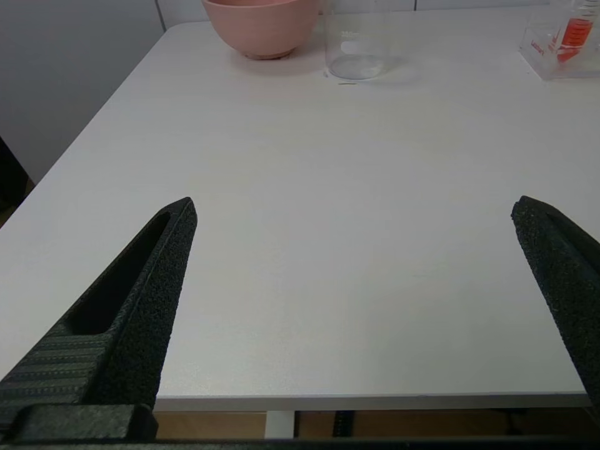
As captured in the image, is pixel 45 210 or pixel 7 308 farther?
pixel 45 210

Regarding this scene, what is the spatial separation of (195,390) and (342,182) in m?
0.187

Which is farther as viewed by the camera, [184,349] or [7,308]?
[7,308]

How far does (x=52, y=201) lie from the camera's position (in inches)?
13.74

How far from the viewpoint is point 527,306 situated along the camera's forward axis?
22.8 cm

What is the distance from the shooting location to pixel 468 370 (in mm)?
206

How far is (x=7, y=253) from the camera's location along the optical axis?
309 mm

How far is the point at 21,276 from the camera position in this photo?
291 mm

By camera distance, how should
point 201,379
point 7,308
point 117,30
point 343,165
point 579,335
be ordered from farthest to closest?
point 117,30 > point 343,165 > point 7,308 > point 201,379 > point 579,335

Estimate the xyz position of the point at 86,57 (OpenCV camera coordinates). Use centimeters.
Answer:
(-37.1, -29.4, 72.2)

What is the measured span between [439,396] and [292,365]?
7.8 centimetres

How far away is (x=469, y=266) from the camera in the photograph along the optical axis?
25.3cm

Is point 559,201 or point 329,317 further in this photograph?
point 559,201

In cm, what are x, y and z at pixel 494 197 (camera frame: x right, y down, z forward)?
(14.8, -2.1, 29.6)

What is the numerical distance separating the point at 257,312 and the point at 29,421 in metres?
0.189

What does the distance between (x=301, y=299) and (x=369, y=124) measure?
207 mm

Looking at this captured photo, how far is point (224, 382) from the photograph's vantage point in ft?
0.714

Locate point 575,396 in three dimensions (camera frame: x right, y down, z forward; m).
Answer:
(0.137, 0.085, 0.190)

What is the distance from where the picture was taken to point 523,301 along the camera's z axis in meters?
0.230

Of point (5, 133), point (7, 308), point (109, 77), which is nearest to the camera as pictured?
point (7, 308)

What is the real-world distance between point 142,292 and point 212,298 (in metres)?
0.177

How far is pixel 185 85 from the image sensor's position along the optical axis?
0.481 metres

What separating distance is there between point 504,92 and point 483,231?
208 mm
